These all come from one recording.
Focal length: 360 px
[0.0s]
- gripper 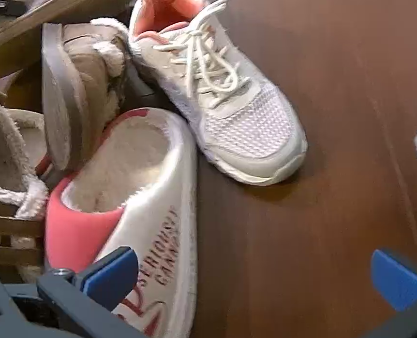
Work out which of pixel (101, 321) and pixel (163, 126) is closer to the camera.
pixel (101, 321)

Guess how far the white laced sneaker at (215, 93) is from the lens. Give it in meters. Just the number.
0.300

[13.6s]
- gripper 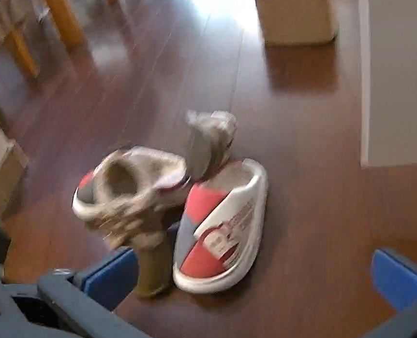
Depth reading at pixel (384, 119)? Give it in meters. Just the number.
0.413

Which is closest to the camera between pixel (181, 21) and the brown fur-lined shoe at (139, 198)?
brown fur-lined shoe at (139, 198)

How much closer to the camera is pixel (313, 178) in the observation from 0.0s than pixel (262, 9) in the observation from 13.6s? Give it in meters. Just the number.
0.634

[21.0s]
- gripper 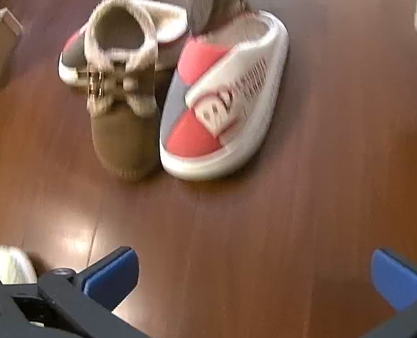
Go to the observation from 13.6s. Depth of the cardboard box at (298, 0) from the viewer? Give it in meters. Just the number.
0.909

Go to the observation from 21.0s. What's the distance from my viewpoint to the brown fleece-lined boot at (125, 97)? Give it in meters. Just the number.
0.397

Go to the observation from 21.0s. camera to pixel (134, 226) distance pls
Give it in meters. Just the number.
0.441

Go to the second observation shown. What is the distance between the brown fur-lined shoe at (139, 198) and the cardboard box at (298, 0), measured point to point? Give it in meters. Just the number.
0.725

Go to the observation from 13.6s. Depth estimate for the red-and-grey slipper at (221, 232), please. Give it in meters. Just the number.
0.519

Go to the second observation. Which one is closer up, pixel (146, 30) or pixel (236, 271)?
pixel (236, 271)

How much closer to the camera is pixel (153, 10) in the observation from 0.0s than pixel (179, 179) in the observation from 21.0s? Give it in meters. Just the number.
0.114

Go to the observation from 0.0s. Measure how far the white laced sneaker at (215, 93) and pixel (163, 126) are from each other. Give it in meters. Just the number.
0.056

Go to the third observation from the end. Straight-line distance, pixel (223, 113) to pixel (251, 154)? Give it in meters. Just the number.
0.041

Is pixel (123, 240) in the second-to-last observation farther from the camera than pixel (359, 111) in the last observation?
yes

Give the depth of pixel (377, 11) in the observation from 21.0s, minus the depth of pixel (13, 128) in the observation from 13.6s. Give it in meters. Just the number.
-0.677

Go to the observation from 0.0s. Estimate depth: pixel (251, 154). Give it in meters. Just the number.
0.296

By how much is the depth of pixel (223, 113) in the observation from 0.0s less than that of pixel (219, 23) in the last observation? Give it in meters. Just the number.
0.108

